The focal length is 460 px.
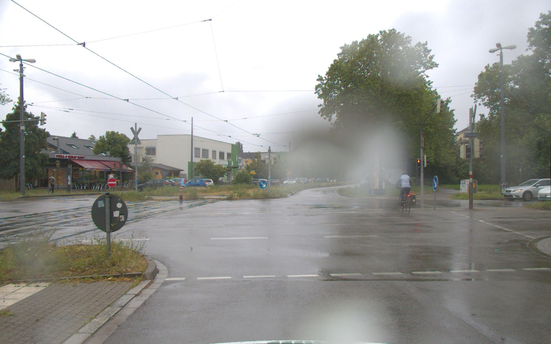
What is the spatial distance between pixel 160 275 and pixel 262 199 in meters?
24.7

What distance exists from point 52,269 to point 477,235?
10.2 metres

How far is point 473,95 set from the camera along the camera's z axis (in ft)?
126

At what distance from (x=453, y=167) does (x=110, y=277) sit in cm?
7401

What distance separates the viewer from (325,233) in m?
12.7

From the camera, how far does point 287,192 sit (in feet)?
130

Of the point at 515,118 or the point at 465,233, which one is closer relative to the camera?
the point at 465,233

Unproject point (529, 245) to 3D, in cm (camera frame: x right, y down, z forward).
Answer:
(582, 169, 1079)

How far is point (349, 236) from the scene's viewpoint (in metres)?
11.9

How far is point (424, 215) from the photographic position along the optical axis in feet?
57.1

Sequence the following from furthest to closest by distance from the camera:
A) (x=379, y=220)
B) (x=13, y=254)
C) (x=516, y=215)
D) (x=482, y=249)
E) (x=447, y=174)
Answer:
1. (x=447, y=174)
2. (x=516, y=215)
3. (x=379, y=220)
4. (x=482, y=249)
5. (x=13, y=254)

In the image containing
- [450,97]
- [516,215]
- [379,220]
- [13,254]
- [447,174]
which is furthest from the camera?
[447,174]

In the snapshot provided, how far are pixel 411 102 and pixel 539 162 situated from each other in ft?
61.7

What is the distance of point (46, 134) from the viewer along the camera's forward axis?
4642 cm

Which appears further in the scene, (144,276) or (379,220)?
(379,220)

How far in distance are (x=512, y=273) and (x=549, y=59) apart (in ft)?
108

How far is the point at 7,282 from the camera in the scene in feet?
21.2

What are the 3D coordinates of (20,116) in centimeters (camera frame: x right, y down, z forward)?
(-2461, -481, 4402)

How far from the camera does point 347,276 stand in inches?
284

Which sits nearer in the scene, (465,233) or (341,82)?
(465,233)

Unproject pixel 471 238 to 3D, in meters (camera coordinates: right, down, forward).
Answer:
(4.88, 1.69, 11.82)

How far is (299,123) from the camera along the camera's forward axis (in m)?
32.0

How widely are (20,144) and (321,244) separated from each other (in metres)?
42.5
